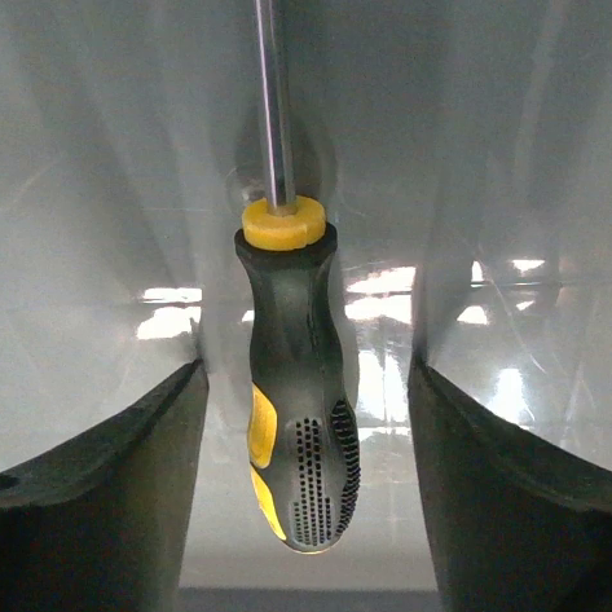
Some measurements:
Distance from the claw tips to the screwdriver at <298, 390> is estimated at 2.4 centimeters.
